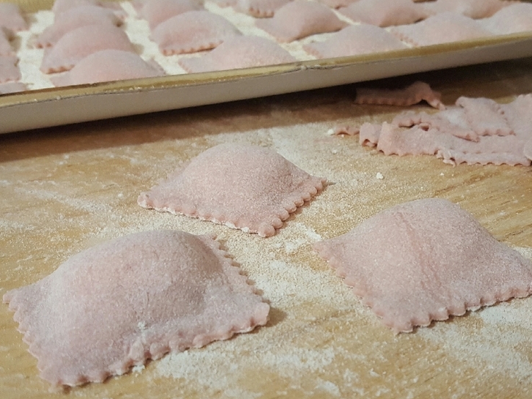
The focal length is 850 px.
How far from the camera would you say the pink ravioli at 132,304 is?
The depth of the pink ravioli at 132,304 is 190 mm.
